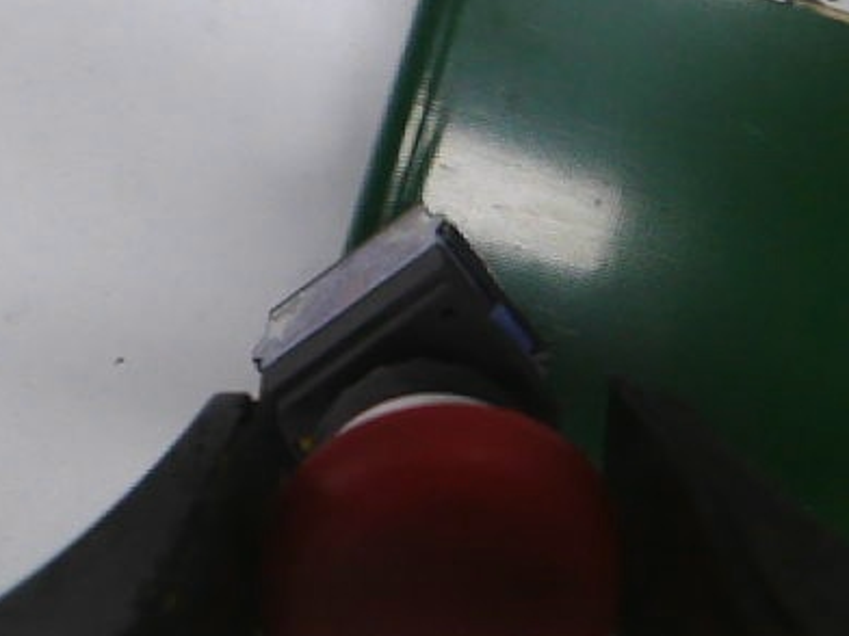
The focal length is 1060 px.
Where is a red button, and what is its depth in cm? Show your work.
Position in the image: (442, 567)
Edges: (265, 575), (616, 575)
Size in pixels = 616 − 265 = 351 px
Actual size ≈ 3.6 cm
Depth = focal length × actual size ÷ size in pixels = 1060 × 3.6 ÷ 351 = 10.9 cm
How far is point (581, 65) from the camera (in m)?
0.239
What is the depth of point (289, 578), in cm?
10.6
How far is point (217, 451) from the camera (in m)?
0.106
